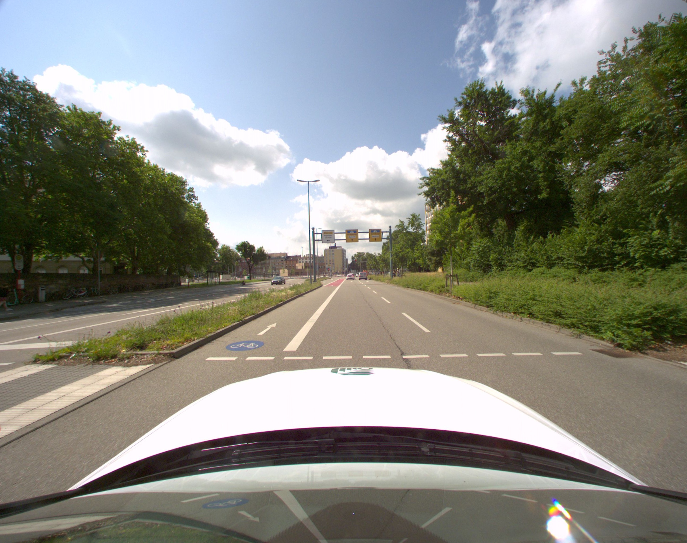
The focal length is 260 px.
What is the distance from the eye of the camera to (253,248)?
233 feet

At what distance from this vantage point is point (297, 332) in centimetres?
648

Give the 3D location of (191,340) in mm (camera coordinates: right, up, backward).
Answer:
(-3364, -1484, -5513)

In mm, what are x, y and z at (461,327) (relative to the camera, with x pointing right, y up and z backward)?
(2983, -1497, -6757)

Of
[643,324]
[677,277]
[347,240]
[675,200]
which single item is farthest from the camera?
[347,240]

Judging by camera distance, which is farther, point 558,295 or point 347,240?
point 347,240

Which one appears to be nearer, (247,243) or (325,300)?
(325,300)

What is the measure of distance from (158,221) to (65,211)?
759 centimetres

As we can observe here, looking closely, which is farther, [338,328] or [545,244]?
[545,244]

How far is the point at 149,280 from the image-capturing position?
37133mm

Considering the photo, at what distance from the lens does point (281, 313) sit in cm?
943

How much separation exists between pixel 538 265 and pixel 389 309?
12.4m

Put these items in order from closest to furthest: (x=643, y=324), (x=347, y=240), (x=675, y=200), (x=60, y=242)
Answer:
(x=643, y=324), (x=675, y=200), (x=60, y=242), (x=347, y=240)

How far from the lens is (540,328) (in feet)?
21.2

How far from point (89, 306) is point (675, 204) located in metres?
33.9

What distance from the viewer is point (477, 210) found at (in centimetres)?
2497

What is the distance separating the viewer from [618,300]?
539cm

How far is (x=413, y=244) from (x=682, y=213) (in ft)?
177

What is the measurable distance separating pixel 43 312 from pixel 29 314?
998 millimetres

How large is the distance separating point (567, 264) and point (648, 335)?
1141 cm

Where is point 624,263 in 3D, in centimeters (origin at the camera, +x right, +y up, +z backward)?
(1253, 28, -1168)

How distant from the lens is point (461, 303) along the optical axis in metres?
11.4

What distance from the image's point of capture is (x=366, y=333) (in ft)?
20.7
